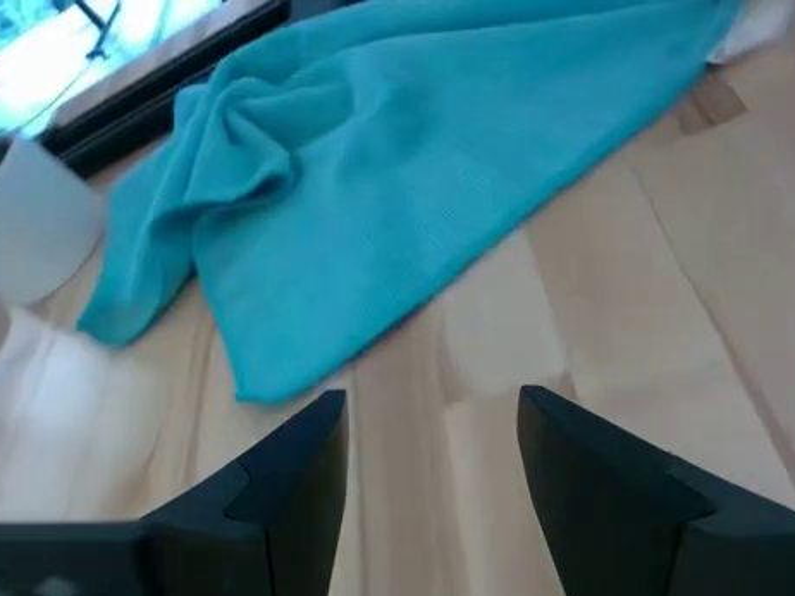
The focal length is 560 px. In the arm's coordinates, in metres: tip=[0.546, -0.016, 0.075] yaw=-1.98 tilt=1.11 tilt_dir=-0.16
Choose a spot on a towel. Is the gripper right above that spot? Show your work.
Towel: at (382, 131)
Where the gripper would land: (529, 530)
Error right in the image ≈ -0.031 m
Error up in the image ≈ 0.190 m
Image right, in the arm's axes = (cos(yaw), sin(yaw)) = (cos(-1.98), sin(-1.98)) = (-0.398, -0.917)
Image up, in the arm's axes = (-sin(yaw), cos(yaw)) = (0.917, -0.398)
Move = error right · image right + error up · image up = -0.031 · (-0.398, -0.917) + 0.190 · (0.917, -0.398) = (0.187, -0.047) m
New position = tip + move = (0.546, -0.016) + (0.187, -0.047) = (0.733, -0.063) m
Distance to move = √(0.187² + (-0.047)²) = 0.193 m
Lined up (within 0.02 m)? 0.193 ≥ 0.02, so no
